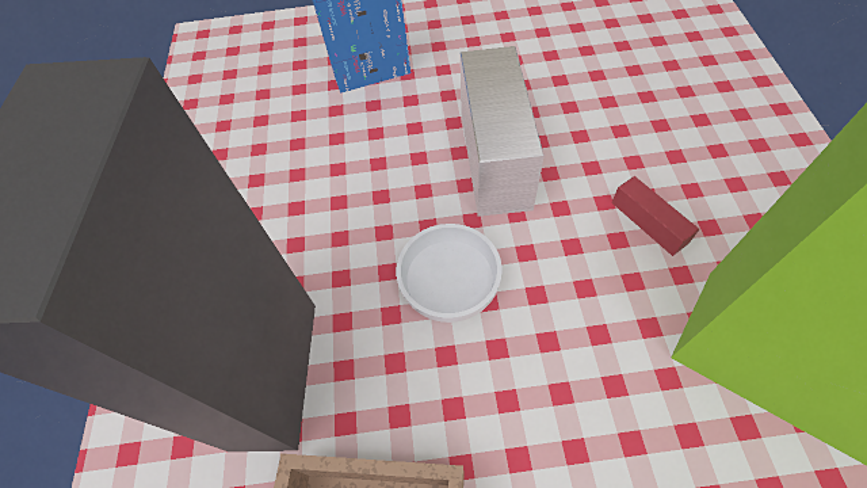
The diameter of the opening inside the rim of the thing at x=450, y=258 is 6.1 centimetres.
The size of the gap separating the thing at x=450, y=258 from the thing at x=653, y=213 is 9.5 centimetres.
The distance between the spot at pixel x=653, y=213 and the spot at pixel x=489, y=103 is 12.8 centimetres.
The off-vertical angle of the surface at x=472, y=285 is 90°.
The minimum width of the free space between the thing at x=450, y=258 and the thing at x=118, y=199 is 5.6 centimetres.
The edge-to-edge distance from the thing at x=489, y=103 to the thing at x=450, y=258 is 2.1 centimetres.
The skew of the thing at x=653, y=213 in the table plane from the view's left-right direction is 54°.
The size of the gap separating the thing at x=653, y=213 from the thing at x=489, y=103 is 5.5 centimetres.
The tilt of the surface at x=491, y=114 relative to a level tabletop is 0°.
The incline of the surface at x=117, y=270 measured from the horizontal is 90°.
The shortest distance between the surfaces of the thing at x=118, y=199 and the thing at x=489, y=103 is 12.7 centimetres.
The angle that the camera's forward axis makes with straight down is 31°.
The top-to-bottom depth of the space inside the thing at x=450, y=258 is 1.4 centimetres.
